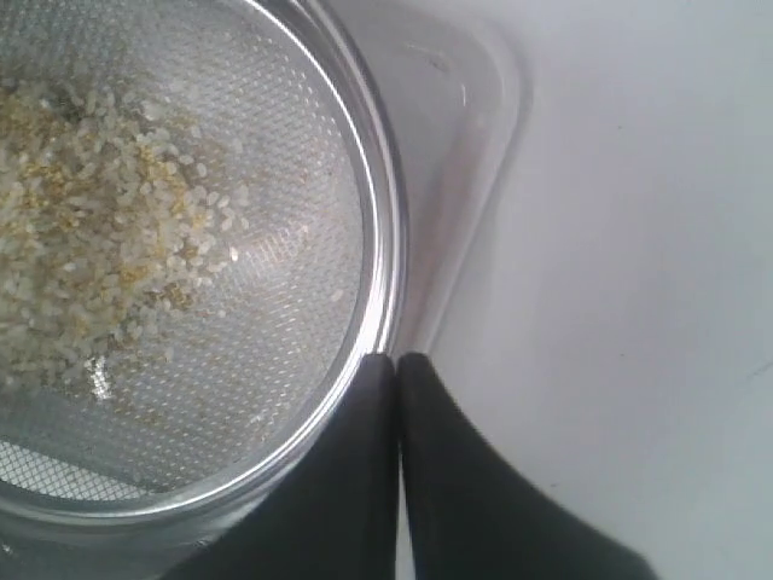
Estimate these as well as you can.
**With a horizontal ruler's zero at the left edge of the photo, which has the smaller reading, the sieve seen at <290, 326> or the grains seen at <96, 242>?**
the grains

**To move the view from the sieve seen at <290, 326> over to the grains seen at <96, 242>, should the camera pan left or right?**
left

